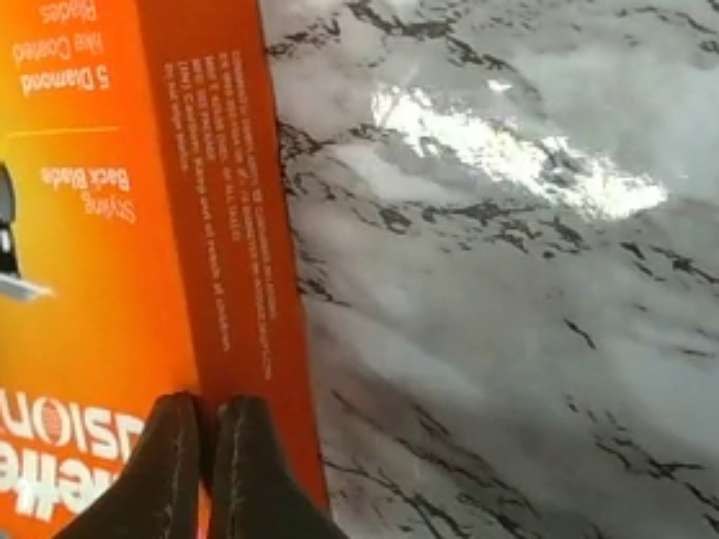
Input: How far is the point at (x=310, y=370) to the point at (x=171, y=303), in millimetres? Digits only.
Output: 29
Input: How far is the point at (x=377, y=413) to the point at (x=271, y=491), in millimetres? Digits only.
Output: 53
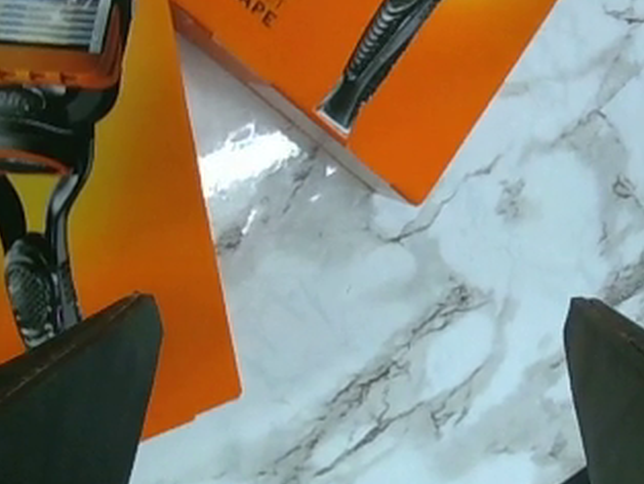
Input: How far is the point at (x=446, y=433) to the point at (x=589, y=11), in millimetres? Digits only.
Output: 172
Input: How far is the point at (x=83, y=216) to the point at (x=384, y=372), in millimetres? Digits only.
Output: 131
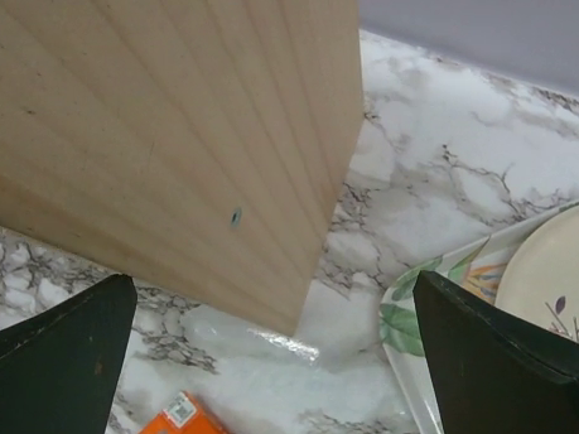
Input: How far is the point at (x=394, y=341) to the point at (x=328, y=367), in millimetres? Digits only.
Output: 54
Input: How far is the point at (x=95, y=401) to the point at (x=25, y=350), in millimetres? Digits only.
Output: 37
